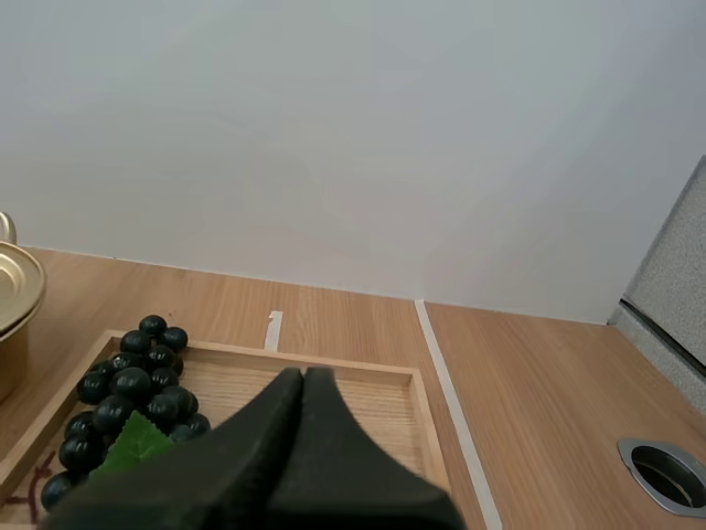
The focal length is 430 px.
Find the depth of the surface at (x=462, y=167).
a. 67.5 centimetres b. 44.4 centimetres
b.

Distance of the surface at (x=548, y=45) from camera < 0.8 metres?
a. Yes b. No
a.

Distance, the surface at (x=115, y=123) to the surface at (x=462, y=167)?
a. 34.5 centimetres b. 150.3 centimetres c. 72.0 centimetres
a.

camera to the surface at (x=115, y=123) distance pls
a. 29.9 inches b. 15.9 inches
b.

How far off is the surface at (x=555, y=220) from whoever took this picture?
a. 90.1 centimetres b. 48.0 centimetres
b.

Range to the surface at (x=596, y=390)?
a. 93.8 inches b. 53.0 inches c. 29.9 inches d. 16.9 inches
d.

